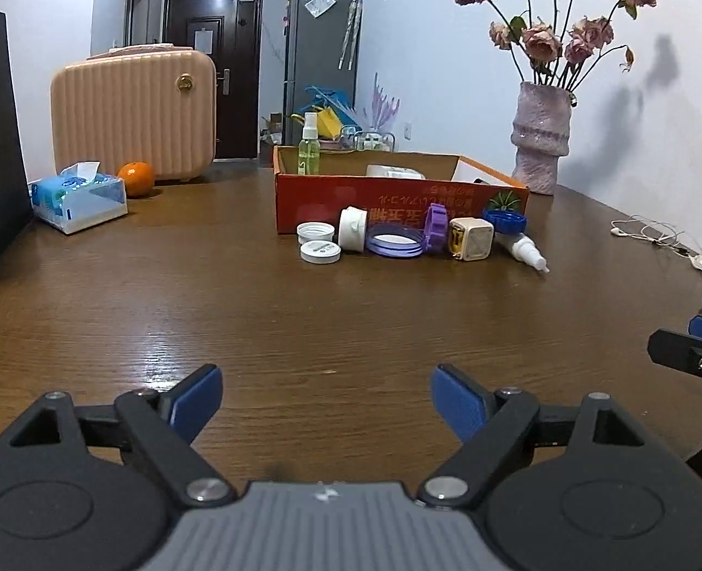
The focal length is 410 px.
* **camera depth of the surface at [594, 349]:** 290 millimeters.
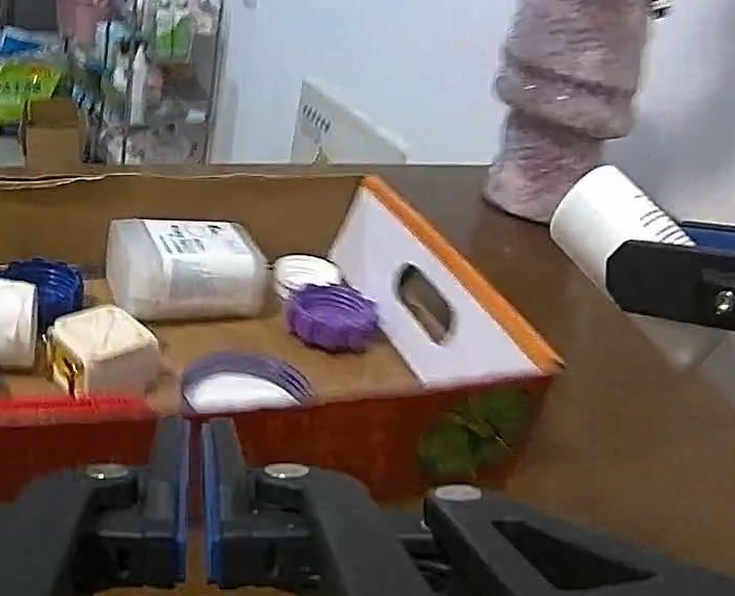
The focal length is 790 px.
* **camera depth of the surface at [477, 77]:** 1144 millimeters.
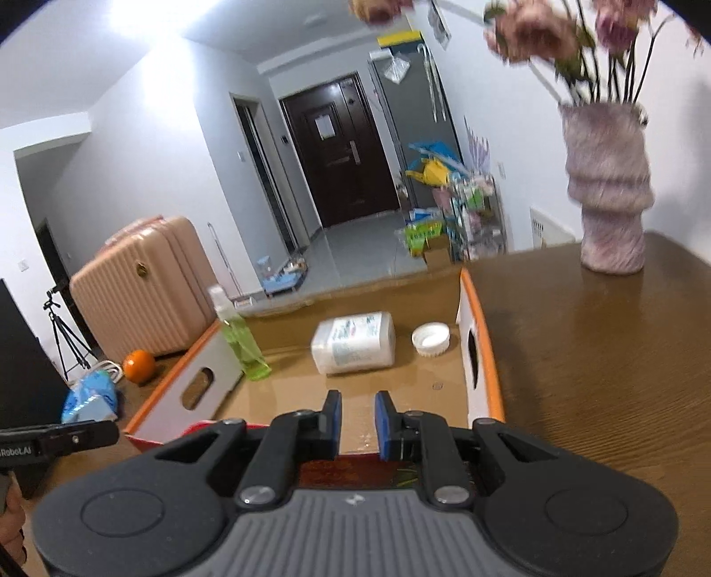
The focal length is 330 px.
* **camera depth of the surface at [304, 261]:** 3302 millimeters.
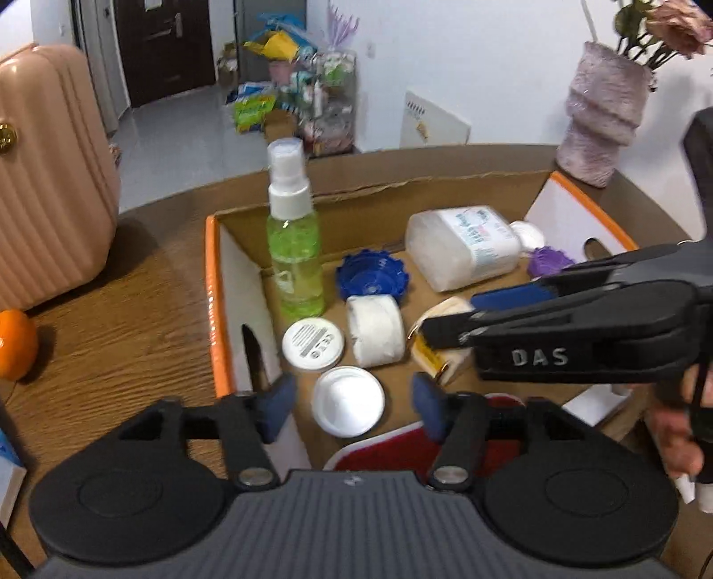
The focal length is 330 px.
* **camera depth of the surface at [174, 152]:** 2080 millimeters.
